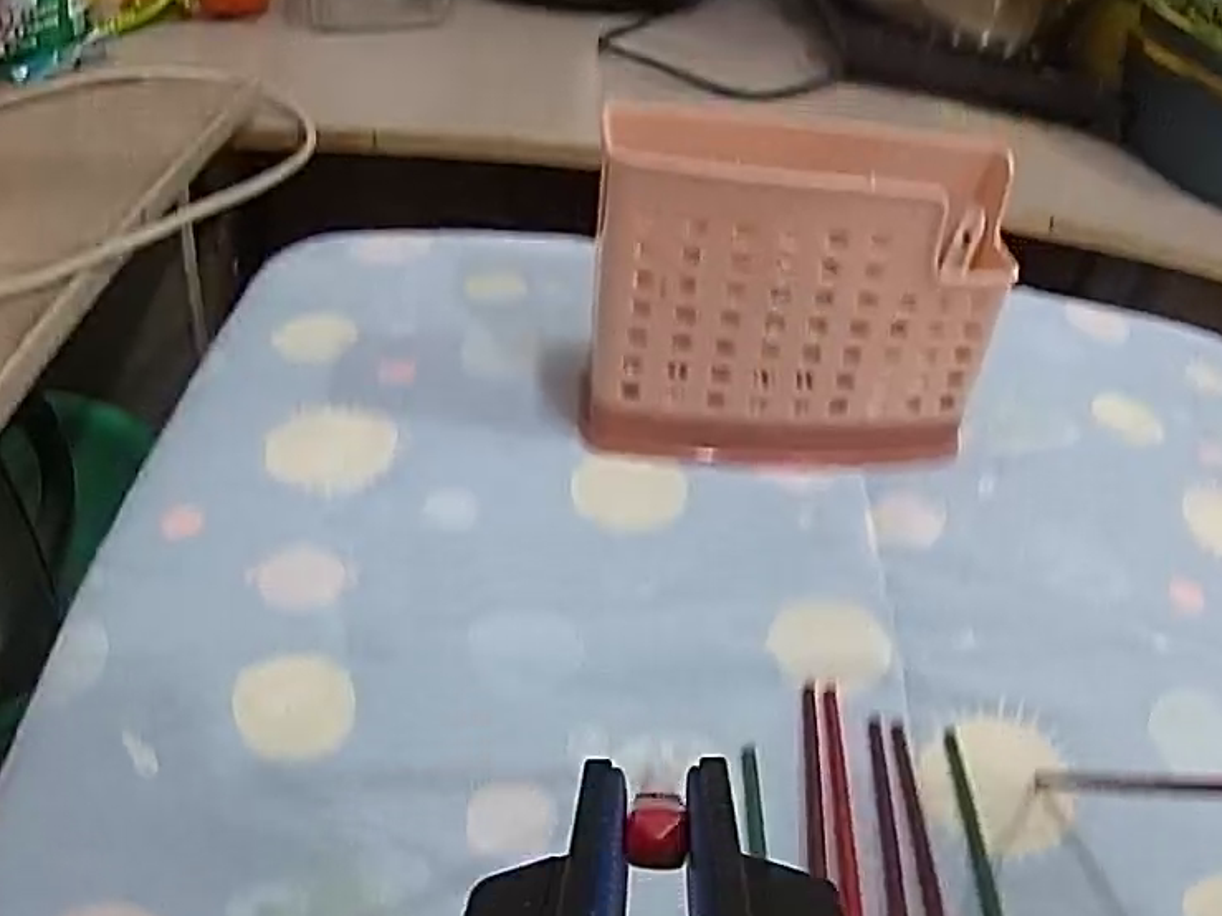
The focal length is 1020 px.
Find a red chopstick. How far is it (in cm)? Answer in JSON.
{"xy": [921, 849], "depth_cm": 33.3}
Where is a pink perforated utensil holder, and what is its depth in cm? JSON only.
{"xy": [802, 288], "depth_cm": 41.5}
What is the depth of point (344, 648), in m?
0.37
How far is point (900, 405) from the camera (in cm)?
46.8
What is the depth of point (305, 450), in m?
0.45
